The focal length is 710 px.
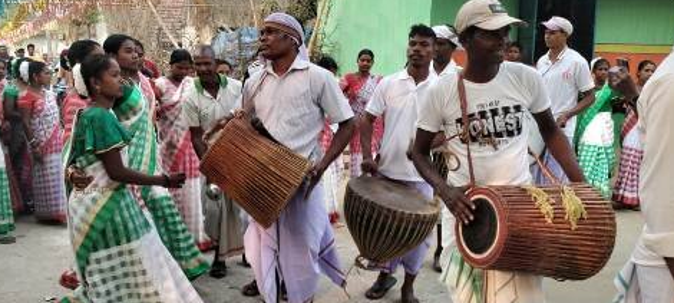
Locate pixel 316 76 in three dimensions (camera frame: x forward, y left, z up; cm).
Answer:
(382, 11, 40)

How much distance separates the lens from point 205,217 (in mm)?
5434

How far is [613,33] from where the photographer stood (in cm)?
1054

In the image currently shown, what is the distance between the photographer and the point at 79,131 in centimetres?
342

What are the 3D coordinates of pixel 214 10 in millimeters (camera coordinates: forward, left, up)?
(15858, 2775, 3181)

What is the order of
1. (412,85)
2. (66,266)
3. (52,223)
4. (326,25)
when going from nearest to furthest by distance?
(412,85) → (66,266) → (52,223) → (326,25)

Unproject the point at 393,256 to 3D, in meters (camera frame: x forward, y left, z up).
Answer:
(3.40, -0.27, -0.50)

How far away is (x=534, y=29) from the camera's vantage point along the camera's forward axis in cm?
986

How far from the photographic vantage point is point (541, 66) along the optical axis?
6.32 m

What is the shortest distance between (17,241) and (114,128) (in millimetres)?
3428

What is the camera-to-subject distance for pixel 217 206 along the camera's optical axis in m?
5.30

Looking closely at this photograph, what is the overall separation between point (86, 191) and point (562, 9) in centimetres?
837

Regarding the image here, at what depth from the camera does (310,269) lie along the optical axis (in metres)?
3.88

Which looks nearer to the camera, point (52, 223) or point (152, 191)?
point (152, 191)

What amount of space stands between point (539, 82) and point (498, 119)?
274 millimetres

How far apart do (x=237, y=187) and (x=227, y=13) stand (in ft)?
43.1

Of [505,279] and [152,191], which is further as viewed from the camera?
[152,191]

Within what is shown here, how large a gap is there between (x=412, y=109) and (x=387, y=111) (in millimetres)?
171

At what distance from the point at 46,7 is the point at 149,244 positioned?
1316cm

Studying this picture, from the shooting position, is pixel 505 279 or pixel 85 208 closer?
pixel 505 279

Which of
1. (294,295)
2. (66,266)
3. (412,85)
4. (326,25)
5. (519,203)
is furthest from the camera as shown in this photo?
(326,25)

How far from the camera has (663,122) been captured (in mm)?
2022

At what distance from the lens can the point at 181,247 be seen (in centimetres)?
440
